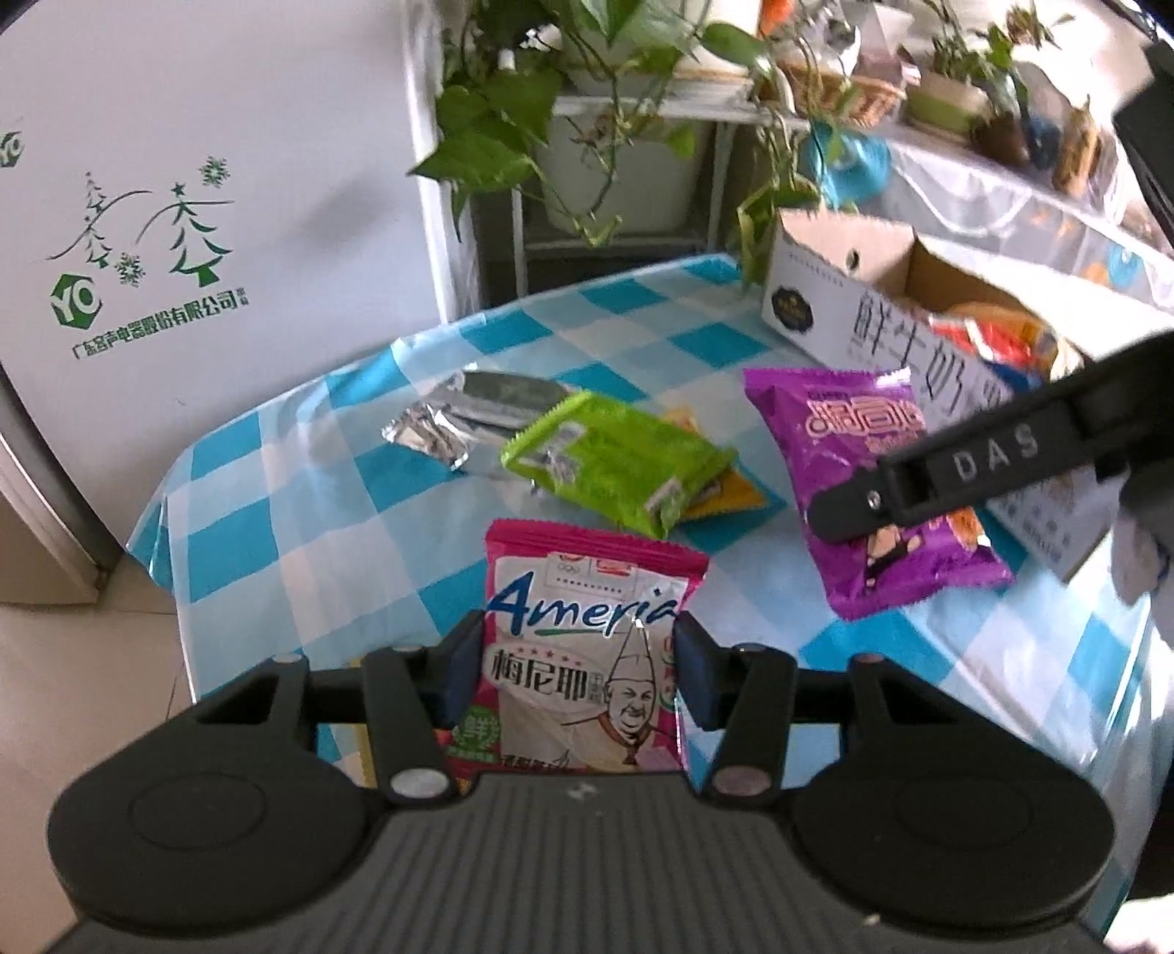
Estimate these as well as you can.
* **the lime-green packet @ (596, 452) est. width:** 7.9 cm
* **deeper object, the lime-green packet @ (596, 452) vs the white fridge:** The white fridge
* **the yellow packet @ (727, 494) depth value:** 23.3 cm
